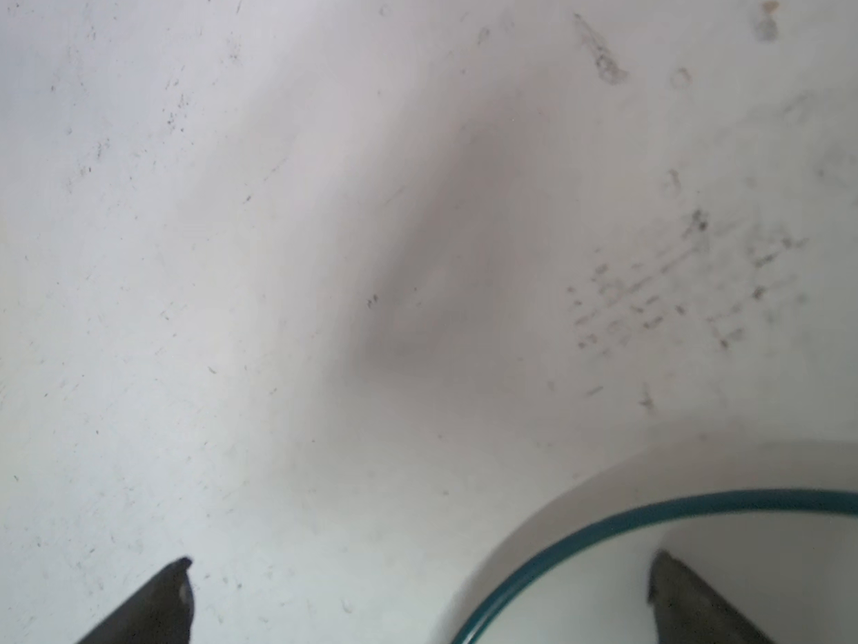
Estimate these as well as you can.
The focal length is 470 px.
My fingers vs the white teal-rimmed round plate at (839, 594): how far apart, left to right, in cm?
That's 8 centimeters to the right.

